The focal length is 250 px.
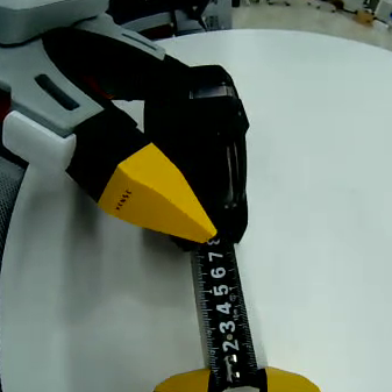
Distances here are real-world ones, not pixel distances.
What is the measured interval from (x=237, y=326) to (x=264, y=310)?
0.026 meters

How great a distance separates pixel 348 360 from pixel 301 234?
0.282 feet

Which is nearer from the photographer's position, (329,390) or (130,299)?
(329,390)

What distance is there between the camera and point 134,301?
140 mm

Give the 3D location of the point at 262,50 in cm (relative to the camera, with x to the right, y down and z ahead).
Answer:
(8.1, -21.2, 29.8)

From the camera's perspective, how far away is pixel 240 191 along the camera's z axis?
113 mm

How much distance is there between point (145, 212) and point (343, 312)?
124mm

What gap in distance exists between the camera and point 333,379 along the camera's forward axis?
0.307ft

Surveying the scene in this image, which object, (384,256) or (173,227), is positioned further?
(384,256)

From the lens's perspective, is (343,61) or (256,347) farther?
(343,61)

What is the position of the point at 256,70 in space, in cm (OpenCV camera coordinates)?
(6.4, -15.4, 26.2)

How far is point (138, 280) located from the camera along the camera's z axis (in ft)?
0.481

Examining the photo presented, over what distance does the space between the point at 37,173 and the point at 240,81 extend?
0.235m

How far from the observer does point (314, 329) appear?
112mm

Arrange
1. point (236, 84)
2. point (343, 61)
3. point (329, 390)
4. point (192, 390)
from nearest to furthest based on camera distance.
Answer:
point (192, 390), point (329, 390), point (236, 84), point (343, 61)

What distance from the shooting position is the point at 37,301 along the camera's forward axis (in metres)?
0.150

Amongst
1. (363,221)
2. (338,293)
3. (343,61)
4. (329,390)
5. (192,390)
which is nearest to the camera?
(192,390)

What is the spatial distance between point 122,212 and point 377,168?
0.196 m

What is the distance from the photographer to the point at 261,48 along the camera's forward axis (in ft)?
0.993

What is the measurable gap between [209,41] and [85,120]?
0.334m

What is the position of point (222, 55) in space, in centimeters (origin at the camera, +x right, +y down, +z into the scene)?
(2.7, -19.5, 29.7)

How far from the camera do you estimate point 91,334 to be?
13.2 cm

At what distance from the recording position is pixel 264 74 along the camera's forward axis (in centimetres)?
25.4
